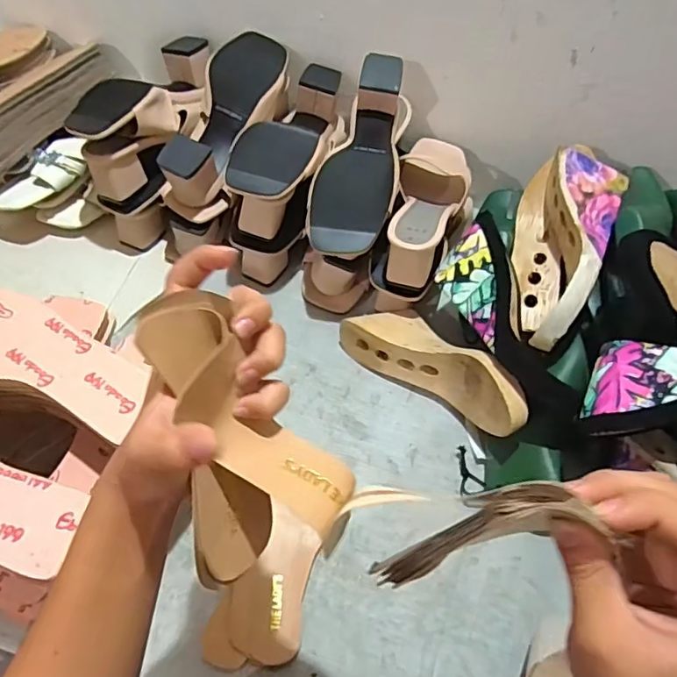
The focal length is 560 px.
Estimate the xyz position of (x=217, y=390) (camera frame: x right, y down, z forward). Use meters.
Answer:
(-0.063, 0.027, 0.286)

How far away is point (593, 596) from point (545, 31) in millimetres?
594

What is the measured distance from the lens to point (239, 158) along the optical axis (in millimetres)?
598

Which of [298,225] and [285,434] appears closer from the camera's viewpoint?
[285,434]

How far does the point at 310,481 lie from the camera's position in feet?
0.96

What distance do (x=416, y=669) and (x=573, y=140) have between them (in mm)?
608

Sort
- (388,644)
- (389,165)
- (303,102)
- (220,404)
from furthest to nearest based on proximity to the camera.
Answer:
1. (303,102)
2. (389,165)
3. (388,644)
4. (220,404)

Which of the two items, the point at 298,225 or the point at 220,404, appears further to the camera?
the point at 298,225

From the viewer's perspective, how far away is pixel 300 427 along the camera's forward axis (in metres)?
0.61

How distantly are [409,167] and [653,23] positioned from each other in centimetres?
29.6

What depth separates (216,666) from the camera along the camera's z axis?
1.600ft

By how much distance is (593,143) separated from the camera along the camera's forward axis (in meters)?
0.68

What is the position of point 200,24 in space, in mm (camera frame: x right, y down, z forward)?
(-177, -403, 712)

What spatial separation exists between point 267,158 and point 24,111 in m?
0.36

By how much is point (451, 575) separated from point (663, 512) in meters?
0.38

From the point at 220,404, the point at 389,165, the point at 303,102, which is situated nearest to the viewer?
the point at 220,404

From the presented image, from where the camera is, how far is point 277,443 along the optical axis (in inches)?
12.04

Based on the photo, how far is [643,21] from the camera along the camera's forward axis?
583mm

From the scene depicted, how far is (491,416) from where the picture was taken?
562mm

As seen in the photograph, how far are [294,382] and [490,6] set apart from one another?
1.533 ft

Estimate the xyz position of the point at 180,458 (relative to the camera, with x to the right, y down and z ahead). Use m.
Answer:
(-0.063, 0.048, 0.221)

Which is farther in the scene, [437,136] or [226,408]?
[437,136]

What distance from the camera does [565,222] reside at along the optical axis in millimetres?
604
